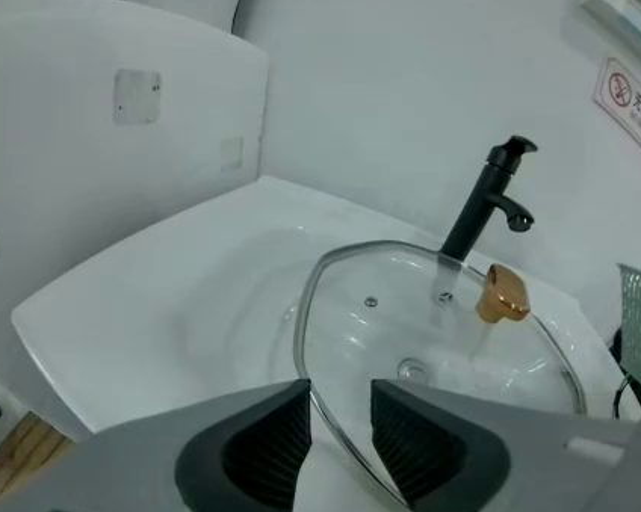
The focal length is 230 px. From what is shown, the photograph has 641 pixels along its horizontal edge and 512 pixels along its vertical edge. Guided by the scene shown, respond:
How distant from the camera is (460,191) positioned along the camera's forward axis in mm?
352

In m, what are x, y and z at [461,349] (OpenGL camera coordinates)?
(0.216, -0.143, -0.294)

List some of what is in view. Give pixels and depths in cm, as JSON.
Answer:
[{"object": "lid", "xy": [434, 326], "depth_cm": 30.1}]

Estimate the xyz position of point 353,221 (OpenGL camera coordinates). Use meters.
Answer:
(0.049, 0.054, -0.346)

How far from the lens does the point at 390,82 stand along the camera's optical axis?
31.7 centimetres

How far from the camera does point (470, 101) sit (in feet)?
0.946

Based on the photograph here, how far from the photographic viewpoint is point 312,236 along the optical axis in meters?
0.293

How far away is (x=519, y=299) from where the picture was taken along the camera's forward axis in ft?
0.405

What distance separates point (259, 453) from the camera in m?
0.065

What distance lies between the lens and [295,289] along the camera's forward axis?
0.230 metres

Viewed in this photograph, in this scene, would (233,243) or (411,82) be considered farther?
(411,82)

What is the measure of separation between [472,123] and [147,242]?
0.476m

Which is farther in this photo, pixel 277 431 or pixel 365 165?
pixel 365 165

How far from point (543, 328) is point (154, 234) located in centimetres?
46.5

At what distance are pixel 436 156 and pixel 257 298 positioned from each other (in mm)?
358

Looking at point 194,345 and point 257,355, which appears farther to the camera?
point 257,355

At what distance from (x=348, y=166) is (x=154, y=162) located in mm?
302

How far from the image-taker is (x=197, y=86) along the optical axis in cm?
24.9
